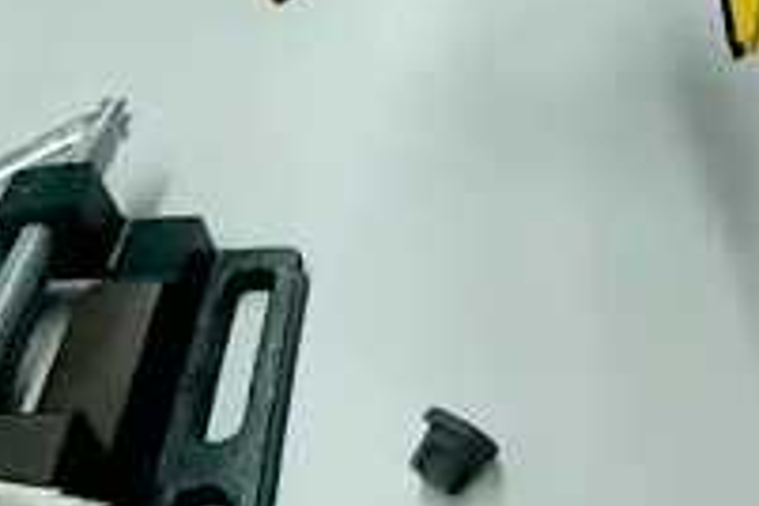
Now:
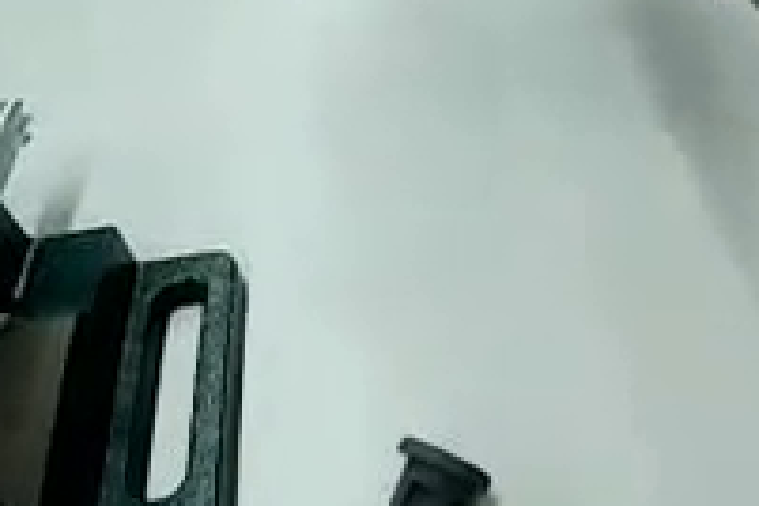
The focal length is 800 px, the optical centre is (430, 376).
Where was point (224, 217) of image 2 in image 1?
[294, 220]
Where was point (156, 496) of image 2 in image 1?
[215, 439]
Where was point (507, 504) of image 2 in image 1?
[510, 472]
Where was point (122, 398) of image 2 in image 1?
[194, 356]
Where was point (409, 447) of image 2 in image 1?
[433, 415]
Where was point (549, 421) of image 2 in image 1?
[555, 411]
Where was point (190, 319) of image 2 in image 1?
[258, 300]
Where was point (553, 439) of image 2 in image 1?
[557, 426]
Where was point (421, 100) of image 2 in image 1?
[474, 135]
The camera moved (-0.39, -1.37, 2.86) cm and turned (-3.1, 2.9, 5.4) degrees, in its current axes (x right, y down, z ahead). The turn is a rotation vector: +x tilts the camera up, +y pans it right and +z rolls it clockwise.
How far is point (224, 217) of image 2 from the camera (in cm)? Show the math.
Same point in image 1: (294, 220)
Lens distortion: too large to triangulate
Estimated depth ~ 21.2 cm
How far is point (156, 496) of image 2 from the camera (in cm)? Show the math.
Same point in image 1: (215, 439)
Lens distortion: too large to triangulate
Estimated depth ~ 15.7 cm
